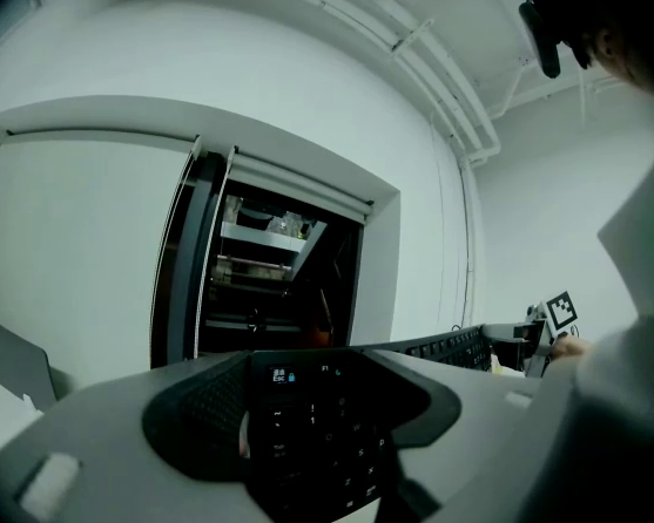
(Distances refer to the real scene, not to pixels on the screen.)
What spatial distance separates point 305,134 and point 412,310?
0.87 metres

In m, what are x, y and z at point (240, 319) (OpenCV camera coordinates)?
(-0.564, 0.382, 1.041)

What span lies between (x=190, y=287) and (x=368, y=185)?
849 mm

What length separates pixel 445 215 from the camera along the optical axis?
112.6 centimetres

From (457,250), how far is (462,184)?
2.616 ft

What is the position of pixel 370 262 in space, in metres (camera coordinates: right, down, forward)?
(0.220, 0.002, 0.887)

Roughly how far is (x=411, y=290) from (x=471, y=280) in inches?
39.38

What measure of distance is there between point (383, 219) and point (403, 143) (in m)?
0.50

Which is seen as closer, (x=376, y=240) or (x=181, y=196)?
(x=181, y=196)

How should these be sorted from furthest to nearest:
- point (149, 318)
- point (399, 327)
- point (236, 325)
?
1. point (236, 325)
2. point (399, 327)
3. point (149, 318)

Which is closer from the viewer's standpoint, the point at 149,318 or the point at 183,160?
the point at 149,318

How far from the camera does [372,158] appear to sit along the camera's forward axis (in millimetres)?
710

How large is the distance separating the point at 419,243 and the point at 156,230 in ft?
3.64

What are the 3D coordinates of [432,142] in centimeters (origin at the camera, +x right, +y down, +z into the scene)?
(86.8, -96.2, 118.3)

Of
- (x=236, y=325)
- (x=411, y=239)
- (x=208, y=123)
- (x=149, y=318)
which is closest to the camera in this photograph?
(x=149, y=318)

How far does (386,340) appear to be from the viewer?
703mm

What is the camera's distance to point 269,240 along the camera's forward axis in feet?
5.67

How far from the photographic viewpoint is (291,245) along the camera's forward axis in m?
1.84

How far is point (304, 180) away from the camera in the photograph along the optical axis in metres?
0.73

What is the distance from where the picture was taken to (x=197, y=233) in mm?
541

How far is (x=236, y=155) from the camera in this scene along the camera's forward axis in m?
0.57

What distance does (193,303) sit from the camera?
0.54 metres
